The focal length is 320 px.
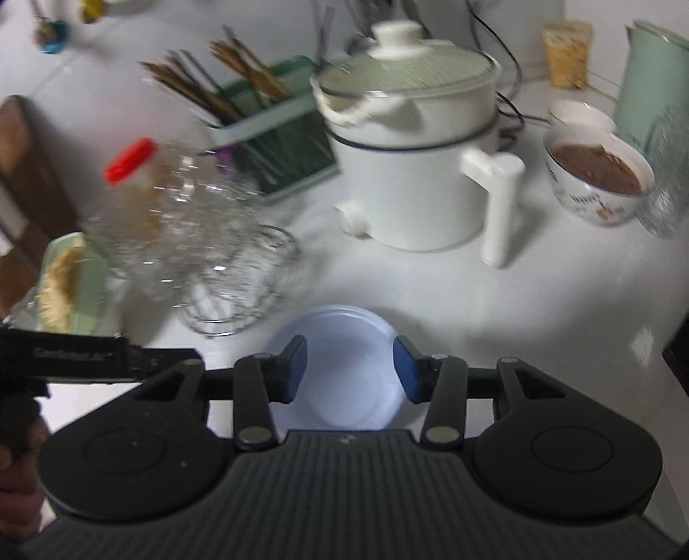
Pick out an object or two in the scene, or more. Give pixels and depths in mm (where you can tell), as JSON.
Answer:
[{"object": "red-capped jar", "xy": [133, 189], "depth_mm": 335}, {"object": "utensil holder", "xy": [275, 133], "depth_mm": 387}, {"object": "mint kettle", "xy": [654, 82]}, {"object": "white bowl", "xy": [581, 114], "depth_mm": 350}]

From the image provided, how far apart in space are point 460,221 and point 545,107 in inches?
17.10

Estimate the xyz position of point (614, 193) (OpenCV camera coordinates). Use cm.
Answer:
(26.3, -6.9, 22.7)

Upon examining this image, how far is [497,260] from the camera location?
0.274 metres

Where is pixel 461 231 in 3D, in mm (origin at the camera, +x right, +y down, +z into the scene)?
(115, -33, 309)

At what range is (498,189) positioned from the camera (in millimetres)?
214

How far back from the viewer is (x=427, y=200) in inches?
10.67

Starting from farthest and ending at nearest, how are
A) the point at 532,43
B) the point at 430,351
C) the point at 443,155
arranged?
the point at 532,43 → the point at 430,351 → the point at 443,155

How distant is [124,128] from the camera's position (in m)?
0.367

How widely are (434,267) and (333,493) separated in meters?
0.292

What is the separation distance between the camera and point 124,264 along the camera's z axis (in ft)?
1.071

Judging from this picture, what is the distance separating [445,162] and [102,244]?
1.259ft

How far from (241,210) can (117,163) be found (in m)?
0.233

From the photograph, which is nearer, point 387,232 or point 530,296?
point 530,296

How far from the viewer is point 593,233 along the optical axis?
290mm

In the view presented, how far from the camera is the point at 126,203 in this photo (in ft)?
1.031

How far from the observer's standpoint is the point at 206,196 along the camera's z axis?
320mm

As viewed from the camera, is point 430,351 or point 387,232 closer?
point 430,351
